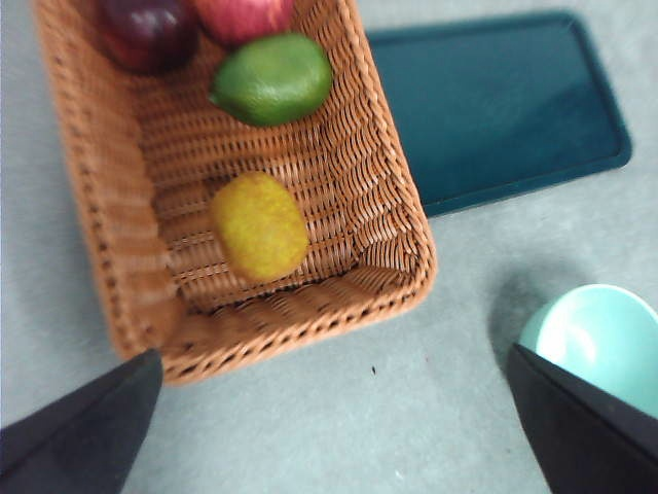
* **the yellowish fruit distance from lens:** 11.0 inches.
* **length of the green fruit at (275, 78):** 3.2 inches.
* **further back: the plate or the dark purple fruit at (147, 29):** The plate.
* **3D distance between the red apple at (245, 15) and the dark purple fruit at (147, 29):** 2.4 inches.
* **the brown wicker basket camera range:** 10.1 inches.
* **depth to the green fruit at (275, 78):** 11.8 inches.
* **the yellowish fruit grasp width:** 2.1 inches.
